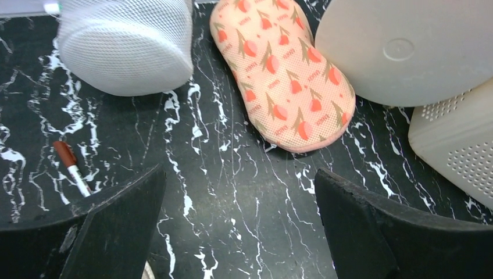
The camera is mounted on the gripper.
Determine whether the marker pen seen at 70,166 lies to the right or left of the gripper in image coordinates. -> left
Camera stays still; the laundry bag seen at 127,51 moves. Right or left to be horizontally centred? -> right
On screen, is the marker pen seen at 70,166 positioned down or up compared with the laundry bag seen at 127,51? -> down
